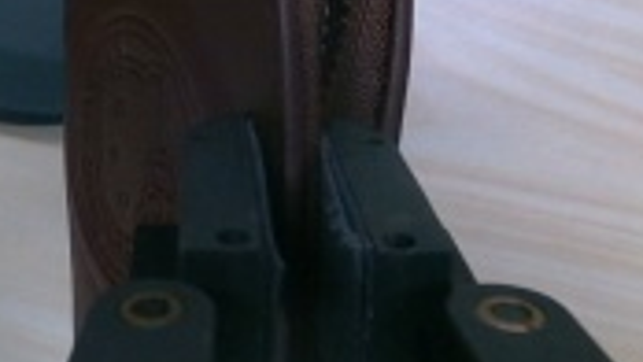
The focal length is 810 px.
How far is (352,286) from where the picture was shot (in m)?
0.082

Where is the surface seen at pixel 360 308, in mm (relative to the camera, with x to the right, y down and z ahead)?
(4, 13, 82)

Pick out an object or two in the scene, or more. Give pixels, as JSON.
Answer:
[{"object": "brown zip pouch", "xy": [223, 27]}]

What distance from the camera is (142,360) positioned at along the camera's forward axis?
0.066 metres

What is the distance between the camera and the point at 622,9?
25.0cm

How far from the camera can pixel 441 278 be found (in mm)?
82

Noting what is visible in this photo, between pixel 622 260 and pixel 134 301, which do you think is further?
pixel 622 260

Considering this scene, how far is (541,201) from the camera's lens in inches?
10.13

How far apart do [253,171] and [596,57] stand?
0.185 meters

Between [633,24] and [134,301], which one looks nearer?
[134,301]

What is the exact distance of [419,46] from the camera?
24.6 cm

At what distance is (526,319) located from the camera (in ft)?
0.254

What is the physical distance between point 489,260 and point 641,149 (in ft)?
0.184

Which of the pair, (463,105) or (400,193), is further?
(463,105)

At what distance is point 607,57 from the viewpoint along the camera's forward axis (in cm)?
25.2

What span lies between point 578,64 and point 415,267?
18.8cm

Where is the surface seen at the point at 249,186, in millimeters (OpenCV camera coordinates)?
(-8, 1, 90)

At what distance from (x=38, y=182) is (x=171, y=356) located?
0.190 meters
